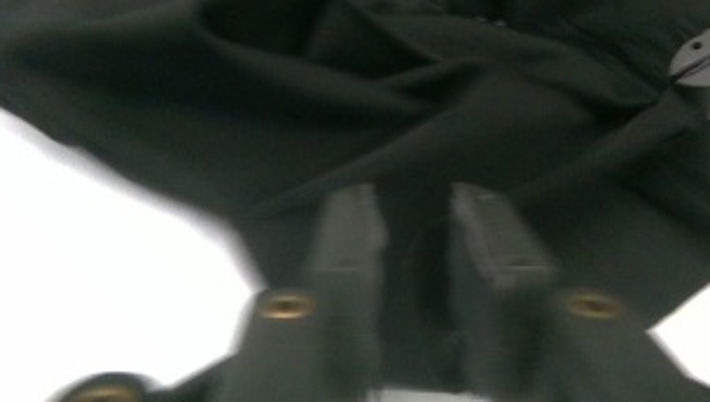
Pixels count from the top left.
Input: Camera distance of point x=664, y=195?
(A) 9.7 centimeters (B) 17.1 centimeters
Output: B
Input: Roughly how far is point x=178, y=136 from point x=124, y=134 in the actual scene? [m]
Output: 0.013 meters
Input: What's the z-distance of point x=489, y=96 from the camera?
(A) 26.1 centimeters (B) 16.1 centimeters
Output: B
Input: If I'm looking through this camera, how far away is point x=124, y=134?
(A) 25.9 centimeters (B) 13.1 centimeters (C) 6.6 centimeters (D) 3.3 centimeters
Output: B
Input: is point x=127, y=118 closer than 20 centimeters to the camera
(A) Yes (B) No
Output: A
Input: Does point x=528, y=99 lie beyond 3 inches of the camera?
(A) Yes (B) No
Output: A
